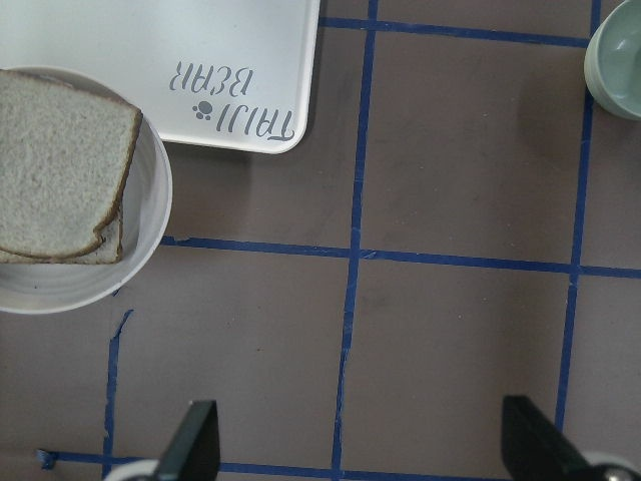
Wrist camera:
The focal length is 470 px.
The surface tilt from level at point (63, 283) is 28 degrees.
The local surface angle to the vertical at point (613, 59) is 78 degrees.
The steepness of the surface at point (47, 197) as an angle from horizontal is 4 degrees.
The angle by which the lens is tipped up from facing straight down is 2 degrees.
